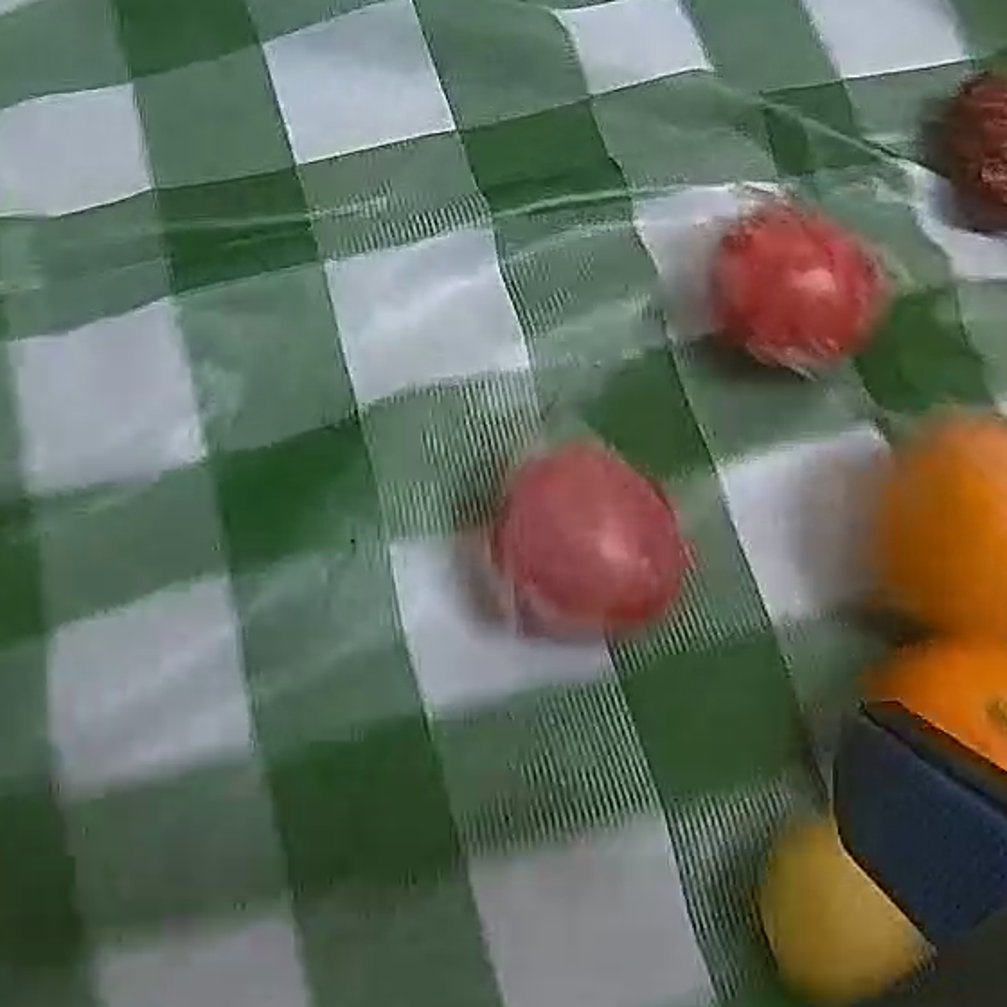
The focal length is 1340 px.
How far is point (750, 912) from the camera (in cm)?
19.5
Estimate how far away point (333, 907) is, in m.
0.197
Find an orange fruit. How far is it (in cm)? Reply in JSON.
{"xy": [984, 547], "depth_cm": 19.6}
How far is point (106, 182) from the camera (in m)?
0.259
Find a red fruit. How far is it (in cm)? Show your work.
Pixel: (585, 538)
Endpoints: (552, 448), (614, 632)
Size in the image = √((614 − 552)² + (632 − 448)²) = 194 px
Actual size ≈ 3.2 cm
Depth = focal length × actual size / size in the image = 1340 × 3.2 / 194 = 22.1 cm
